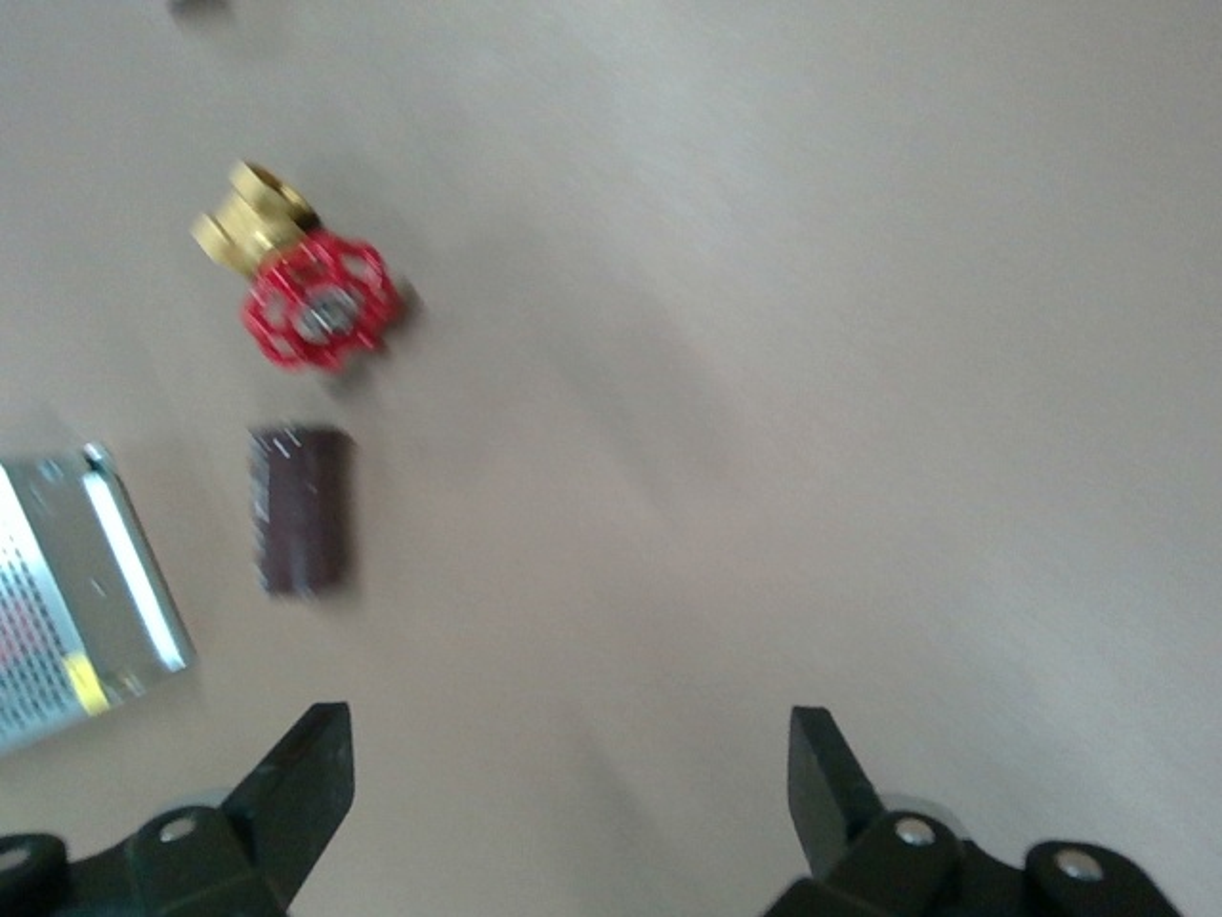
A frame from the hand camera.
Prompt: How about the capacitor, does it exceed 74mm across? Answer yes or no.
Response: No

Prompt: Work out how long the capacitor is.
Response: Estimated 62mm.

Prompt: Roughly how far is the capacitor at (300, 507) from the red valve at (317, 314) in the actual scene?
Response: Estimated: 71mm.

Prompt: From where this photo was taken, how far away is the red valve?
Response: Depth: 242mm.

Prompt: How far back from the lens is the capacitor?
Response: Somewhere near 266mm.

